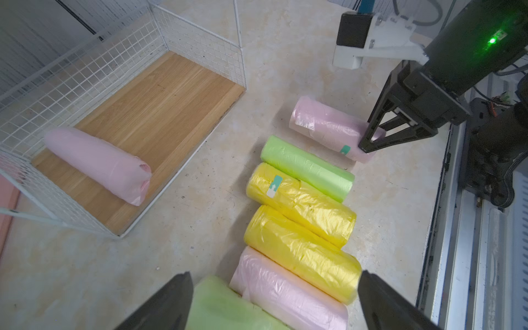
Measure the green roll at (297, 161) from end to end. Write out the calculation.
True size ≈ 12.2 cm
Edge pixels: (265, 144), (350, 190)
Size in the image = √((350 - 265)² + (190 - 144)²) = 97 px
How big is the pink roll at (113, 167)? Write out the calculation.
True size ≈ 13.6 cm
Edge pixels: (55, 129), (147, 190)
Size in the image = √((147 - 55)² + (190 - 129)²) = 110 px
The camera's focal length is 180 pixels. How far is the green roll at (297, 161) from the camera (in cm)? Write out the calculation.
Depth = focal length × true size / size in the image = 180 × 12.2 / 97 = 22.6 cm
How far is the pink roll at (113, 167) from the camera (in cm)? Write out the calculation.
Depth = focal length × true size / size in the image = 180 × 13.6 / 110 = 22.3 cm
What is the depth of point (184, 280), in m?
0.086
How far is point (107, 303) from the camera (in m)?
0.214
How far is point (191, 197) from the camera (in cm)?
26.6
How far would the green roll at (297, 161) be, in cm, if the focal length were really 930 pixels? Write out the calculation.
Depth = focal length × true size / size in the image = 930 × 12.2 / 97 = 117.0 cm
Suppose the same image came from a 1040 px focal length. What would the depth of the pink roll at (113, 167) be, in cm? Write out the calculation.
Depth = focal length × true size / size in the image = 1040 × 13.6 / 110 = 128.6 cm
